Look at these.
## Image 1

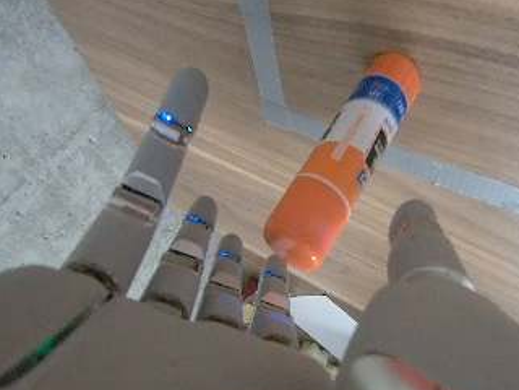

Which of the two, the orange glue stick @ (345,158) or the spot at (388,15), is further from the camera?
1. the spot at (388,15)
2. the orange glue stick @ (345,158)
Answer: 1
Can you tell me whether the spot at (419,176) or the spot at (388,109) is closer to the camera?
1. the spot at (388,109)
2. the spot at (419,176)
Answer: 1
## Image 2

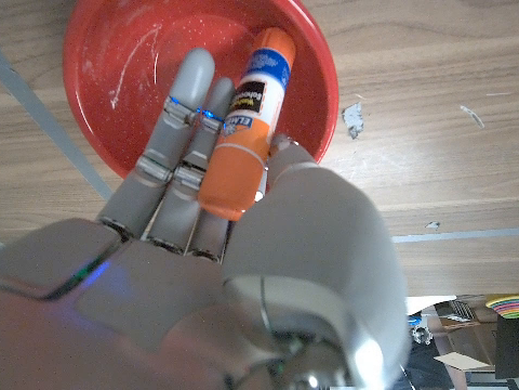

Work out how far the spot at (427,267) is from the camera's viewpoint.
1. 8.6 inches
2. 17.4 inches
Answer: 2
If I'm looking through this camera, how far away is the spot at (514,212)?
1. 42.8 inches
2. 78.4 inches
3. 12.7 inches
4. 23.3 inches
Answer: 3
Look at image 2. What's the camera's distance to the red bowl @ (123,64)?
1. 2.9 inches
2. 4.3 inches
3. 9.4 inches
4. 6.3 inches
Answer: 4
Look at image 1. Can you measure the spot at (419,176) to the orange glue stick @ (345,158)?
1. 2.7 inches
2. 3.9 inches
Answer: 2
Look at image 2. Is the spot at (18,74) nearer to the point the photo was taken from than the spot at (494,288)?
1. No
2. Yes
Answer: 2
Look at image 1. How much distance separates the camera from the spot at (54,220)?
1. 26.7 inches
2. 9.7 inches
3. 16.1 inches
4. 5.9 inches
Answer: 3
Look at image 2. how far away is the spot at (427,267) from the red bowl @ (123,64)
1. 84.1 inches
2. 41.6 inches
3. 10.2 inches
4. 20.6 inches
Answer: 4
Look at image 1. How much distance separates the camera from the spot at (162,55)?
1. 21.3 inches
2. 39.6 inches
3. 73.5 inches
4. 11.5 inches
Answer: 4
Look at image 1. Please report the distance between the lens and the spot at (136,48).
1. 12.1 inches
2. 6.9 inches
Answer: 1
